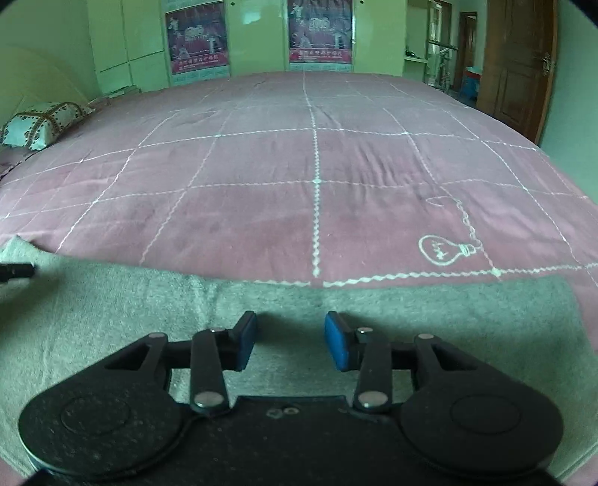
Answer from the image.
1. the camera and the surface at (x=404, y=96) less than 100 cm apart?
Yes.
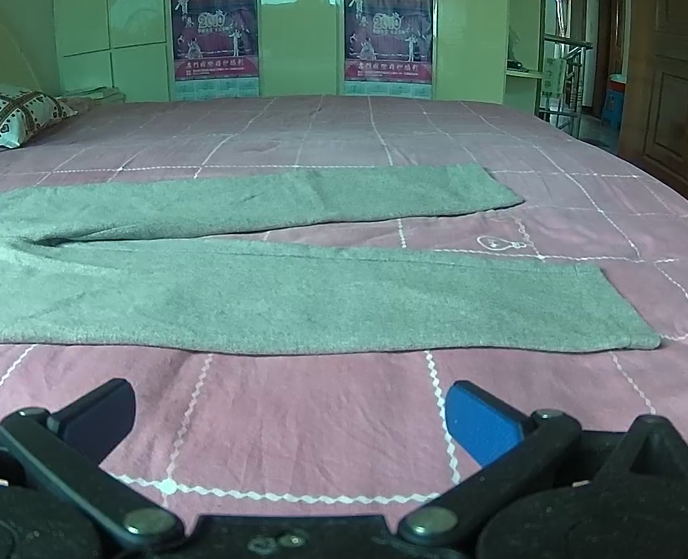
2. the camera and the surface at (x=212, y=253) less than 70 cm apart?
Yes.
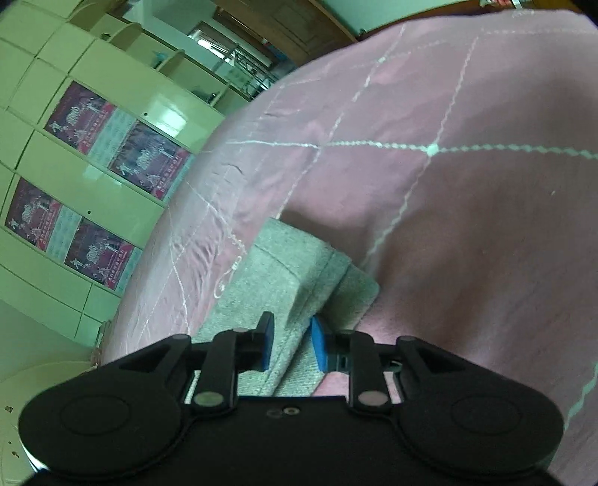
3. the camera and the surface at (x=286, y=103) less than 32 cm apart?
No.
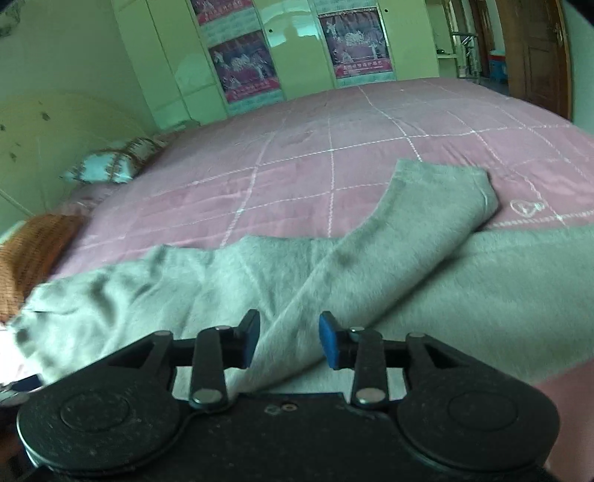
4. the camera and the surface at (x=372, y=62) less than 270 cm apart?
Yes.
